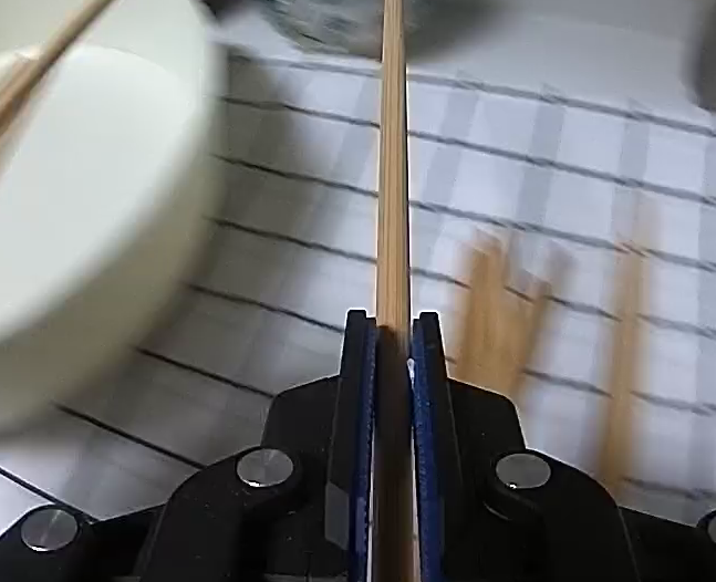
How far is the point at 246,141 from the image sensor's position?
0.360 meters

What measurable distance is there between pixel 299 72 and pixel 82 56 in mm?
141

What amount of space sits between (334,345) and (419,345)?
182mm

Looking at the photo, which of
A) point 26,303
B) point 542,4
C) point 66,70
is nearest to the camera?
point 26,303

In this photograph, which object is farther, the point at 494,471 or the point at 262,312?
the point at 262,312

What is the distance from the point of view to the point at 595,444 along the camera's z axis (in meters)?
0.260

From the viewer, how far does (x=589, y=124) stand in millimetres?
336

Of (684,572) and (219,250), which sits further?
(219,250)

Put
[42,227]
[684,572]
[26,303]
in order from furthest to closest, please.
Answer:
[42,227], [26,303], [684,572]

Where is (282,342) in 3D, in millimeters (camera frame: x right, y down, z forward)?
(-33, 23, 296)

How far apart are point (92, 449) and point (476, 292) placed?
0.592 feet

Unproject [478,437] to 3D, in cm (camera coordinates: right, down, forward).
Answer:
(1.6, 2.1, 9.3)

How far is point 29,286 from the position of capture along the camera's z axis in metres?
0.288

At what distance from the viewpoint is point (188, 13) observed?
0.311m

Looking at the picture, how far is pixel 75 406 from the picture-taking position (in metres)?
0.279

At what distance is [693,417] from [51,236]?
0.302 m

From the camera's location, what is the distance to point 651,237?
315 mm

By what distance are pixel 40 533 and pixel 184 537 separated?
17 mm

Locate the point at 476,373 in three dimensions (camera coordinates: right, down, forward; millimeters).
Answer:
(48, 35, 279)

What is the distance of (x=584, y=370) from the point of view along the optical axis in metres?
0.280

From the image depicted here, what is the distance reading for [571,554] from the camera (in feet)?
0.221

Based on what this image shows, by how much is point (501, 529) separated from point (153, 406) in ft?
0.746

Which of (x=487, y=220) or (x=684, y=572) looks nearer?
(x=684, y=572)
